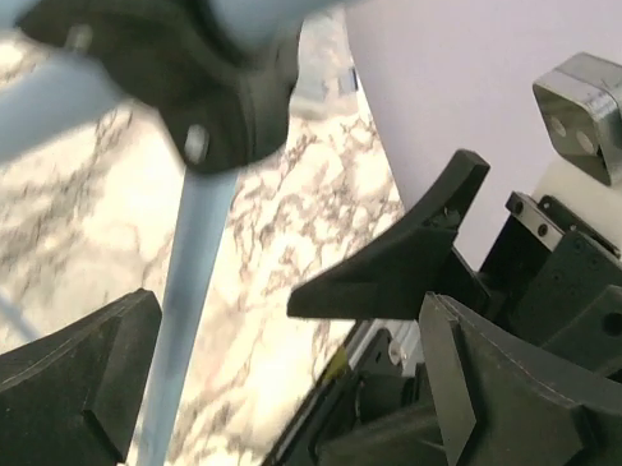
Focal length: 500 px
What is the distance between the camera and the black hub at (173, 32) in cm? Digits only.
9.2
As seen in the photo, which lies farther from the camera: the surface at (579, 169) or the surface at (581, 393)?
surface at (579, 169)
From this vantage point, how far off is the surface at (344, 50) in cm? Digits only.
55.9
